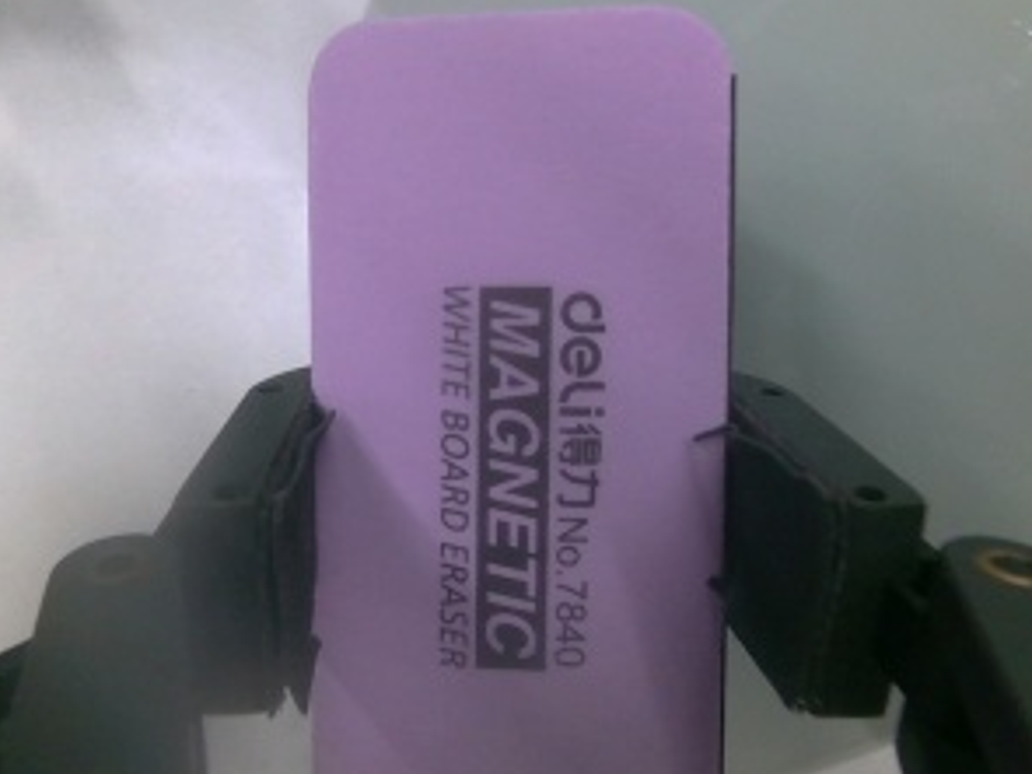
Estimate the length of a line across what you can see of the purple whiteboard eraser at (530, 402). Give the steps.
Physical size ≈ 4.4 cm
Endpoints: (323, 402), (725, 402)
Size in pixels = 725 - 323 = 402 px
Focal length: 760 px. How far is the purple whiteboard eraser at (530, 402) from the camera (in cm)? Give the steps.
Depth = focal length × physical size / size in pixels = 760 × 4.4 / 402 = 8.3 cm
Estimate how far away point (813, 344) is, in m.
0.118
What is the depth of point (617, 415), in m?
0.082
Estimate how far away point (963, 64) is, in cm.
11.0
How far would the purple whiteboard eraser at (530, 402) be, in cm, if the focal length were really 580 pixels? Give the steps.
Depth = focal length × physical size / size in pixels = 580 × 4.4 / 402 = 6.3 cm
